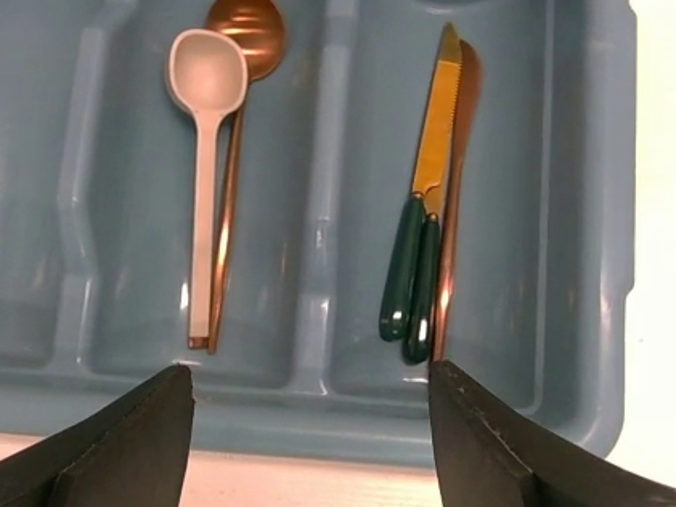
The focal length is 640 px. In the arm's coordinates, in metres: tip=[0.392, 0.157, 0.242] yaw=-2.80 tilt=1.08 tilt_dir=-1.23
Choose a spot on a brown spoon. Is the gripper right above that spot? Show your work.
Brown spoon: pixel (241, 13)
Spot straight below the gripper: (324, 401)
Offset right in the picture ≈ -0.045 m
Offset up in the picture ≈ 0.218 m
Picture right, in the arm's axes = (cos(yaw), sin(yaw)) = (cos(-2.80), sin(-2.80)) = (-0.942, -0.335)
Picture up, in the arm's axes = (-sin(yaw), cos(yaw)) = (0.335, -0.942)
Move = offset right * picture right + offset up * picture up = -0.045 * (-0.942, -0.335) + 0.218 * (0.335, -0.942) = (0.115, -0.190) m
New position = tip + move = (0.392, 0.157) + (0.115, -0.190) = (0.507, -0.033) m
Length of the move = sqrt(0.115^2 + (-0.190)^2) = 0.222 m
Lined up (within 0.02 m)? 0.222 >= 0.02, so no
